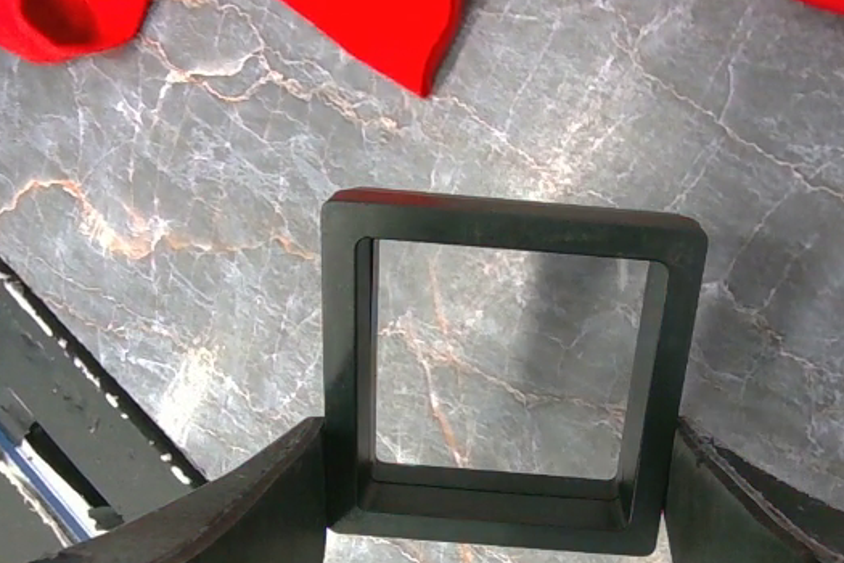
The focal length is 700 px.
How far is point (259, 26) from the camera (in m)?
0.21
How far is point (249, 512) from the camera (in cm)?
9.6
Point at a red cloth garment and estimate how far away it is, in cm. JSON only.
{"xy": [57, 12], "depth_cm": 23.1}
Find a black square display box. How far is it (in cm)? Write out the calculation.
Location: (393, 501)
Edges: (324, 358), (681, 388)
Apparent size = sqrt((681 - 324)^2 + (388 - 358)^2) = 358 px
True size ≈ 6.8 cm
Depth = focal length * true size / apparent size = 700 * 6.8 / 358 = 13.3 cm
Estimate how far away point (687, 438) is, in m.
0.13
